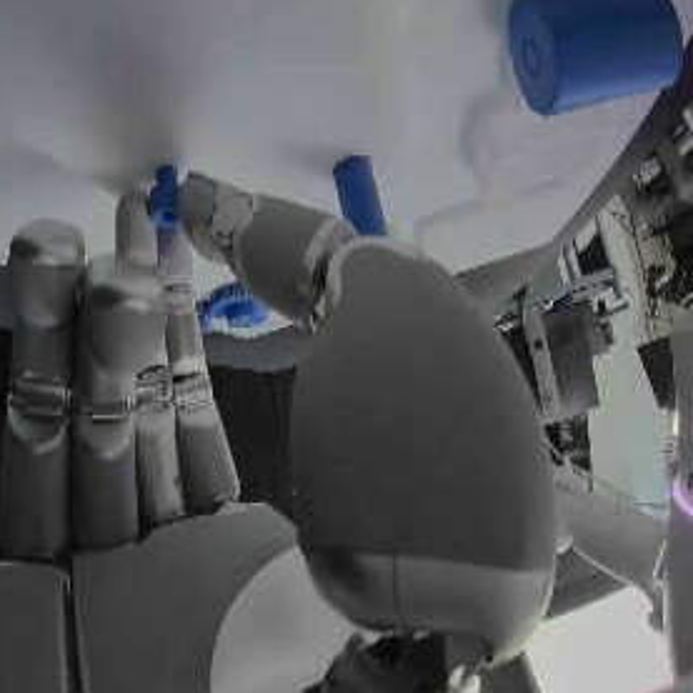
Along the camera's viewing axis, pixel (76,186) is 96 mm out.
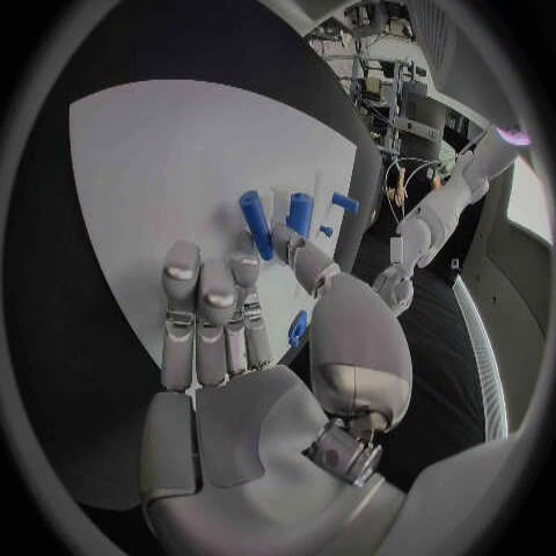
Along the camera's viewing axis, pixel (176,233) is 88 mm out.
